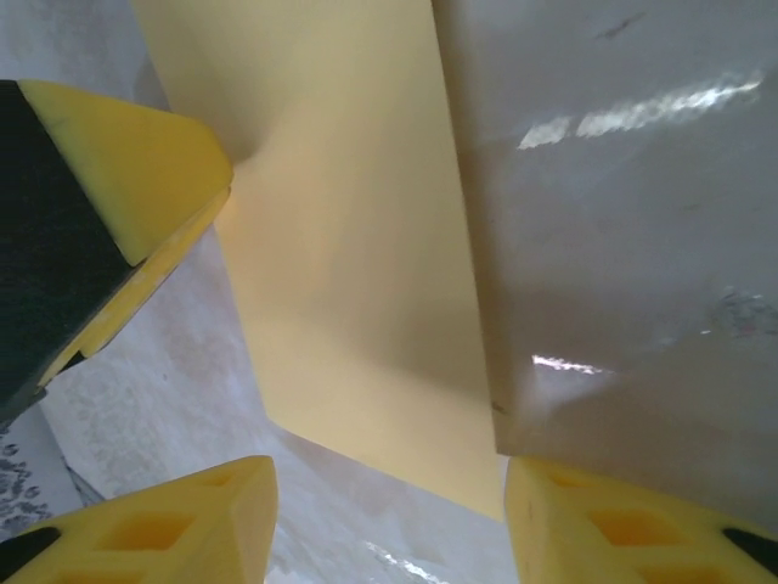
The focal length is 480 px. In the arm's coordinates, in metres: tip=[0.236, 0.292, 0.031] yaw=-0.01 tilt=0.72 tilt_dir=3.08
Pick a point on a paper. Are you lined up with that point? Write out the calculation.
Paper: at (353, 280)
Spot straight below the gripper: (456, 422)
Error right in the image ≈ -0.030 m
Error up in the image ≈ 0.027 m
Image right, in the arm's axes = (cos(yaw), sin(yaw)) = (cos(-0.01), sin(-0.01)) = (1.000, -0.010)
Image up, in the arm's axes = (-sin(yaw), cos(yaw)) = (0.010, 1.000)
Move = error right · image right + error up · image up = -0.030 · (1.000, -0.010) + 0.027 · (0.010, 1.000) = (-0.030, 0.027) m
New position = tip + move = (0.236, 0.292) + (-0.030, 0.027) = (0.206, 0.319) m
Length of the move = √((-0.030)² + 0.027²) = 0.040 m
Lined up (within 0.02 m)? 0.040 ≥ 0.02, so no
